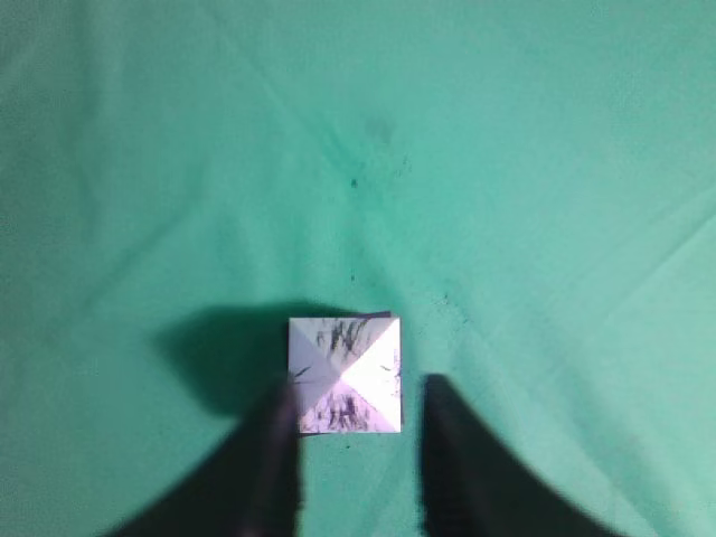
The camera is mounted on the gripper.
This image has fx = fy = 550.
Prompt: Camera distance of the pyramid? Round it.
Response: 29 cm

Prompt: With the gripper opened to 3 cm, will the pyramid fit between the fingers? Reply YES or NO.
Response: NO

